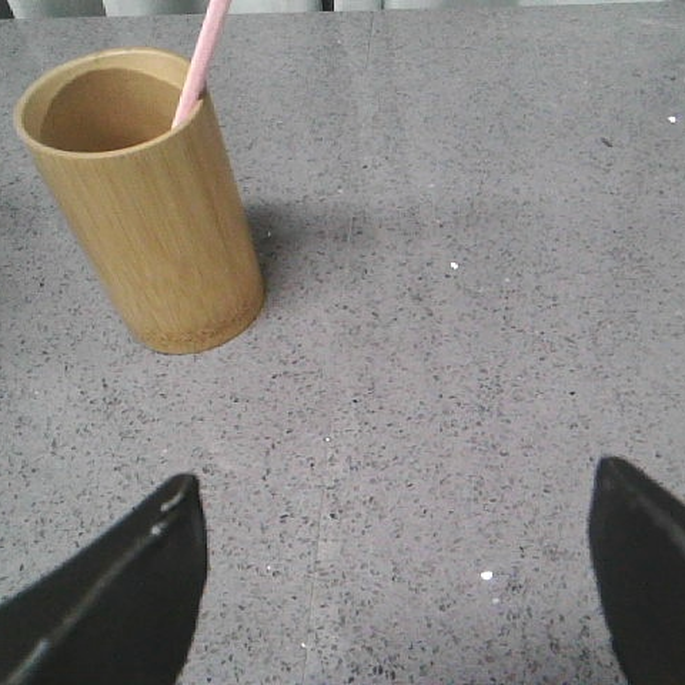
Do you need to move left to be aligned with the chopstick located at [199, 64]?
Yep.

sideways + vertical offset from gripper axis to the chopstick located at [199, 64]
82 mm left; 69 mm up.

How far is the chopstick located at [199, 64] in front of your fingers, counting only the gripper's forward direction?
204 mm.

